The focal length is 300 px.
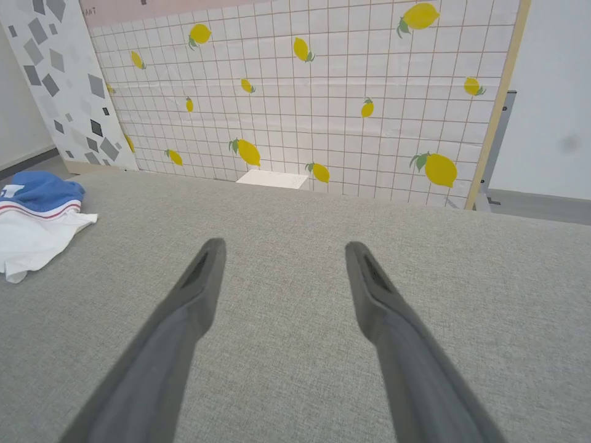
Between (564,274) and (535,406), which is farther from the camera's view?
(564,274)

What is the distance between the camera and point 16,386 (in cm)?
21.3

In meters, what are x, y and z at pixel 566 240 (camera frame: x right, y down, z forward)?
(0.282, 0.020, 0.328)

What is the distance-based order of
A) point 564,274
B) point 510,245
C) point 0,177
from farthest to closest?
point 0,177, point 510,245, point 564,274

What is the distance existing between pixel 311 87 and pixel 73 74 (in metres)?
0.982

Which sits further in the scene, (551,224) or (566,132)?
(566,132)

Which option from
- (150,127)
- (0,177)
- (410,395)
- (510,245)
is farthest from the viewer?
(0,177)

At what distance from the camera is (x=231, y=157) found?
106.3 cm

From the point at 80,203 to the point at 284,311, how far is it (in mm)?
352

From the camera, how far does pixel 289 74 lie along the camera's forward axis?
32.90 inches

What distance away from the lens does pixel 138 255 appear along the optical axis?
1.071ft

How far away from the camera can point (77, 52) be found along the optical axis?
104.7cm

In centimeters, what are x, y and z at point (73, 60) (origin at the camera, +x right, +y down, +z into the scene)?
(-84.6, -61.7, 107.8)

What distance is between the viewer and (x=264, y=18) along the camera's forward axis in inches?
30.74

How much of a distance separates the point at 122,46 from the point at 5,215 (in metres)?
0.891

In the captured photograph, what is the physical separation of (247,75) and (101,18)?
1.851 ft

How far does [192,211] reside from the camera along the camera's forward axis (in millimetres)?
404

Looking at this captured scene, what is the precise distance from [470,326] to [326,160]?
74.9 centimetres

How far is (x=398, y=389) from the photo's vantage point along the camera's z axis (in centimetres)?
6.9

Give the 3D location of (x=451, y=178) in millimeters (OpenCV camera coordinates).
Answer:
(414, -114, 834)

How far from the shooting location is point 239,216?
387mm

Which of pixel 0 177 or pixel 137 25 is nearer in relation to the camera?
pixel 137 25

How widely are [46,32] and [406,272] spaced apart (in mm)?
1499
